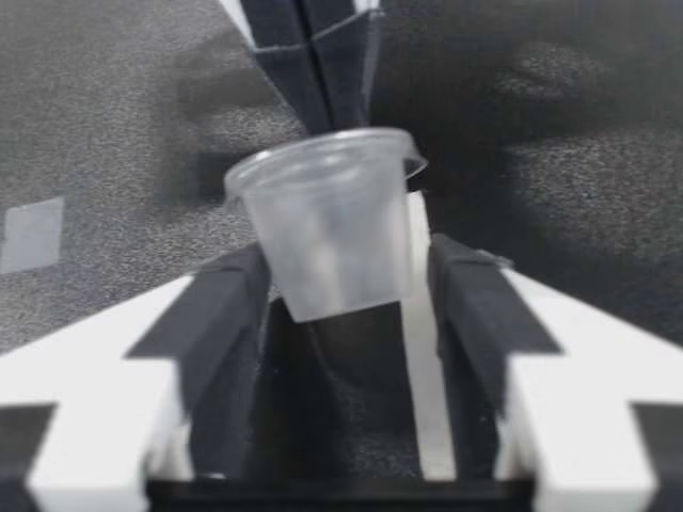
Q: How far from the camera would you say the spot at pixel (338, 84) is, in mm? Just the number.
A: 121
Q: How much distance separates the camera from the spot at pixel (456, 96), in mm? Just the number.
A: 168
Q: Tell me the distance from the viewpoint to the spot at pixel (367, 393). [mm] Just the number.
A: 146
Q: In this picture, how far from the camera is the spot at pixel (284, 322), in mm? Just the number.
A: 156
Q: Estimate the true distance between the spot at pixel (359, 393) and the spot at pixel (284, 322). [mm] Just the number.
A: 24
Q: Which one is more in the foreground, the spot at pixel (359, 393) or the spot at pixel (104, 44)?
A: spot at pixel (359, 393)
